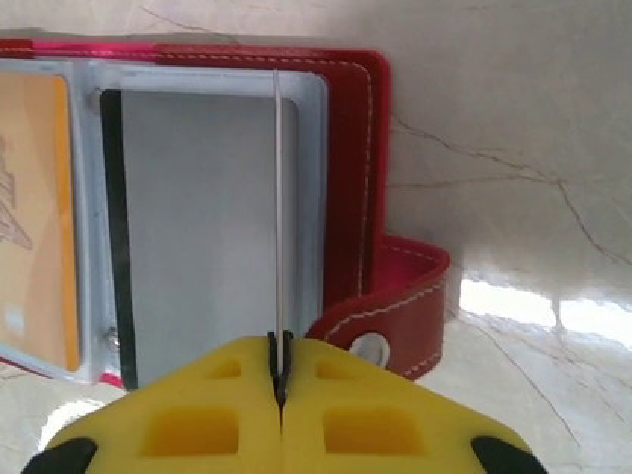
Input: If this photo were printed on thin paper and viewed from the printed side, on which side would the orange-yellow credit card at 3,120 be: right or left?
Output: left
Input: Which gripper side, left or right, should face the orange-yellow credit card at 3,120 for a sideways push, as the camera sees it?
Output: left
